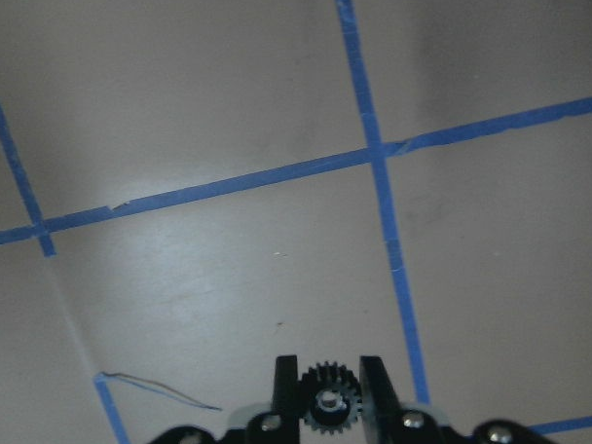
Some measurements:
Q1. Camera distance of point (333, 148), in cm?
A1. 30.4 centimetres

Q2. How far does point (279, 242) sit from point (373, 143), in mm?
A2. 95 millimetres

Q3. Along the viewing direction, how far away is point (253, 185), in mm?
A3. 313 millimetres

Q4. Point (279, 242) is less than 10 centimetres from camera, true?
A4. nope

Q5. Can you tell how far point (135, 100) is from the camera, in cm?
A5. 30.1 centimetres

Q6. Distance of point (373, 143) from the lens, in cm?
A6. 30.2 centimetres

